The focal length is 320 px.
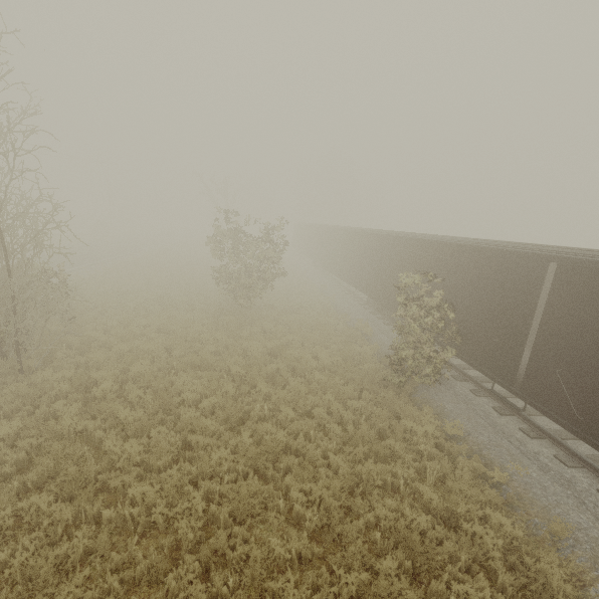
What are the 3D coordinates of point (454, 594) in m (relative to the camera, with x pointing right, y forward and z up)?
(2.35, 4.95, -4.46)

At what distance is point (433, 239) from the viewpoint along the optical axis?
1299cm

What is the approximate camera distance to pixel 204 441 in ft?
24.2

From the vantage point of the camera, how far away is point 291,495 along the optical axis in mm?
6484

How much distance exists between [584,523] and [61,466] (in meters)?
10.3

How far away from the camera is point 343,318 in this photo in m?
18.7

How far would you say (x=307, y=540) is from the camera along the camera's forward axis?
544 centimetres

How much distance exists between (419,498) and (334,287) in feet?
67.1

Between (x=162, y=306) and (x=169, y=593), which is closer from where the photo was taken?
(x=169, y=593)

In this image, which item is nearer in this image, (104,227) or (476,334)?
(476,334)

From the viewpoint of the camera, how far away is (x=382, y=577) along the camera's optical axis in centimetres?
501

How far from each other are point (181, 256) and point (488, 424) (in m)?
32.2

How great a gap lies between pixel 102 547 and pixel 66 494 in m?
1.51

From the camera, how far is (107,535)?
518cm

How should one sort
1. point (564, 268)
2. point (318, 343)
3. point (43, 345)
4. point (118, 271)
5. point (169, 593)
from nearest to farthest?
1. point (169, 593)
2. point (564, 268)
3. point (43, 345)
4. point (318, 343)
5. point (118, 271)

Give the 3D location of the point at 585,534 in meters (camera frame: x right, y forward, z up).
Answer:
(5.33, 6.15, -4.38)

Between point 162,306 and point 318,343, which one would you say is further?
point 162,306

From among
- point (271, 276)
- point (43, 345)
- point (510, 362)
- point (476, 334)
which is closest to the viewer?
point (510, 362)

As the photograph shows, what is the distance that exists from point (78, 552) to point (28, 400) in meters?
5.10

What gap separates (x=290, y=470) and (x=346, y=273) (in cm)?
1725

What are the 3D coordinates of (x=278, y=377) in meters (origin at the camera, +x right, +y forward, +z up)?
(-0.71, 10.95, -2.65)

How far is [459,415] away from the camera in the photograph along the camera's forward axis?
9726 millimetres

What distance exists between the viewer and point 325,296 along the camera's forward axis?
935 inches
